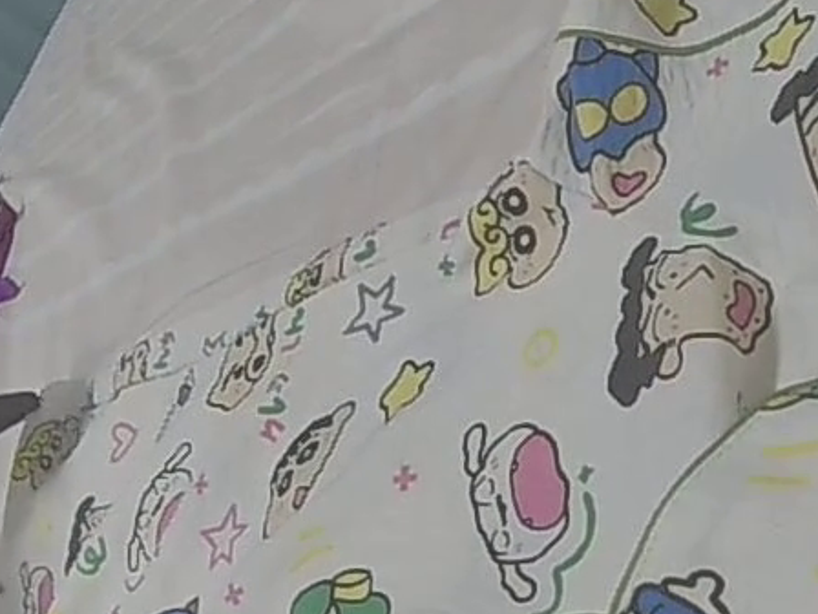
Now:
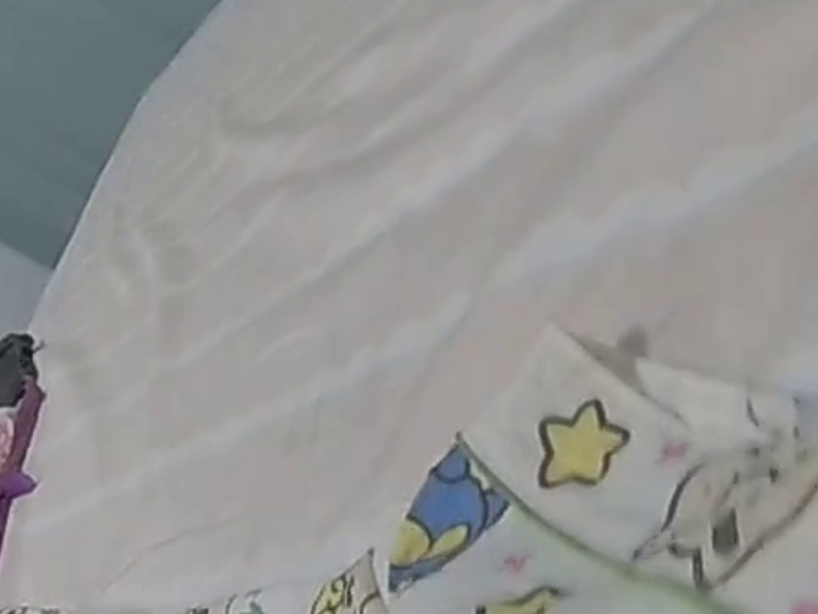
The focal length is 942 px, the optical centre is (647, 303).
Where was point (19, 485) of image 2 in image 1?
[1, 291]
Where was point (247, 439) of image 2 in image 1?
[301, 179]
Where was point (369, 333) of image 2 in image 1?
[436, 73]
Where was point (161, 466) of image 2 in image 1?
[193, 227]
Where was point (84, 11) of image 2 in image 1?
out of view
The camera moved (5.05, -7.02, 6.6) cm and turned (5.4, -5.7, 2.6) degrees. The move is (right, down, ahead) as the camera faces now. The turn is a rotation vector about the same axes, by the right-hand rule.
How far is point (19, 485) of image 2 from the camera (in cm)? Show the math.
Same point in image 1: (1, 291)
Lens distortion: too large to triangulate
Estimated depth: about 71.0 cm
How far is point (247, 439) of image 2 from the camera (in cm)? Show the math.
Same point in image 1: (301, 179)
Lens distortion: too large to triangulate
Estimated depth: about 39.4 cm
